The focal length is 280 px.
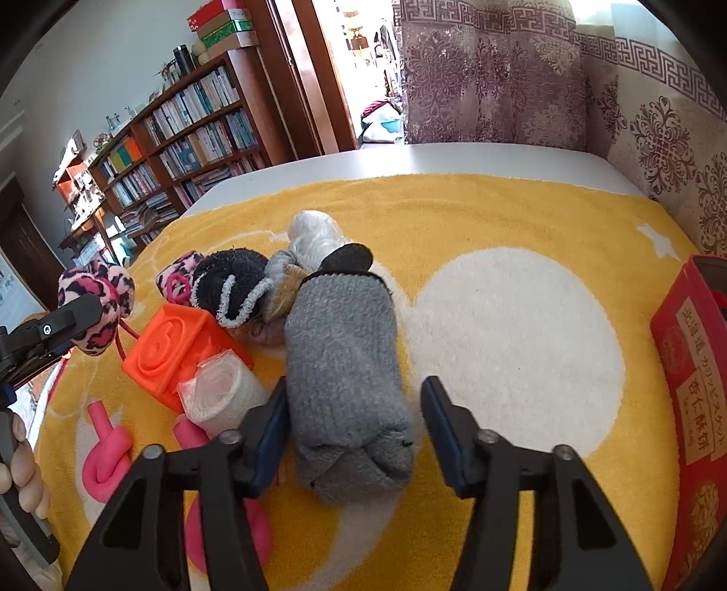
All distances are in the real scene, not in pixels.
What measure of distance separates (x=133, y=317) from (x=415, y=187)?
34.6 centimetres

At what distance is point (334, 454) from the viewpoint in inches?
3.04

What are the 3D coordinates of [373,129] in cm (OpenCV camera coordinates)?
(15.8, -180.7, 236.0)

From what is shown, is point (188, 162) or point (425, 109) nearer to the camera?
point (425, 109)

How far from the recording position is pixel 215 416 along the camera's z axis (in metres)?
0.096

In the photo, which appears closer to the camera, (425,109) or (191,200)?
(425,109)

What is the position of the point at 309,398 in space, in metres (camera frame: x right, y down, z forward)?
(-0.015, 0.028, 0.085)

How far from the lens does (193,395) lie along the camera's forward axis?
103mm

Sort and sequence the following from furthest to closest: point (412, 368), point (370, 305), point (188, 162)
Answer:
1. point (188, 162)
2. point (412, 368)
3. point (370, 305)

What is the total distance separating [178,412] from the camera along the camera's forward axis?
112 millimetres

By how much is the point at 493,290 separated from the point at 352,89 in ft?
9.872

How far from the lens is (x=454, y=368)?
13.6cm

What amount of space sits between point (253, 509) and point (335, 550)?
0.040 m

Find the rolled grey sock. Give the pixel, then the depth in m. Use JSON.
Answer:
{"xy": [345, 372], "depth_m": 0.089}

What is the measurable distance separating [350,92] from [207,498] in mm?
2994

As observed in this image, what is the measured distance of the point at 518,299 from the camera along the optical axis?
0.503 ft

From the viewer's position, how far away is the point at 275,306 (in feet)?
0.444

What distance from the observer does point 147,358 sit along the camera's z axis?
0.116m
